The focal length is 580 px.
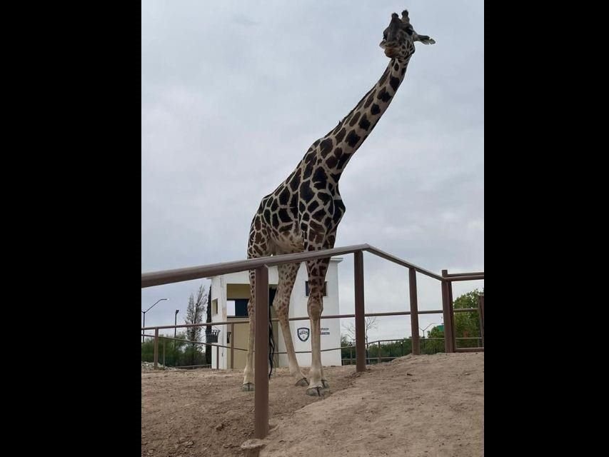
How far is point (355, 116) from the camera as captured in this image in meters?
5.41

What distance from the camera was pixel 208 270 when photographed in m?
2.60

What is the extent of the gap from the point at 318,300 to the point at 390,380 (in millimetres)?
897

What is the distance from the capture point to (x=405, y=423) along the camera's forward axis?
293cm

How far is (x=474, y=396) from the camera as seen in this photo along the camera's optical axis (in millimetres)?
3360

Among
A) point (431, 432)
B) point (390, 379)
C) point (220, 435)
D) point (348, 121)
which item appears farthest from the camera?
point (348, 121)

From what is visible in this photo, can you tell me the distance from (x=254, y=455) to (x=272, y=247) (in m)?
3.20

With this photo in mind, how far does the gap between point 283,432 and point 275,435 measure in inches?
1.6

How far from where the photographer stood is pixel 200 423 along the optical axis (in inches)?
146

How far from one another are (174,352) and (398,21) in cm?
895

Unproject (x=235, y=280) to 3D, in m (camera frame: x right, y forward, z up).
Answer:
(-2.09, 17.78, -1.60)

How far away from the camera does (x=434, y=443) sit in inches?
104

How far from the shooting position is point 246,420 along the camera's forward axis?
3558 mm

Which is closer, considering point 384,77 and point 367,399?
point 367,399

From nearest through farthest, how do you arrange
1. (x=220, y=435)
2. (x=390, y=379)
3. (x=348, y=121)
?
(x=220, y=435), (x=390, y=379), (x=348, y=121)

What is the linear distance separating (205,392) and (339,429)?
2.32m

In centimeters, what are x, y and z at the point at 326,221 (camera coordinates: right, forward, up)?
(19, 489, 6)

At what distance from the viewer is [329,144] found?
17.6 feet

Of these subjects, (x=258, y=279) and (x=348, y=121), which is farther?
(x=348, y=121)

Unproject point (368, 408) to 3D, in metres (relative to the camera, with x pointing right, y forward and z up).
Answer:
(0.36, 3.27, -1.01)

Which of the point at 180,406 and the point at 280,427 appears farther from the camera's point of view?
the point at 180,406

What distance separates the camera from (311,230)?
16.0ft

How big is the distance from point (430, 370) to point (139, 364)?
3625 millimetres
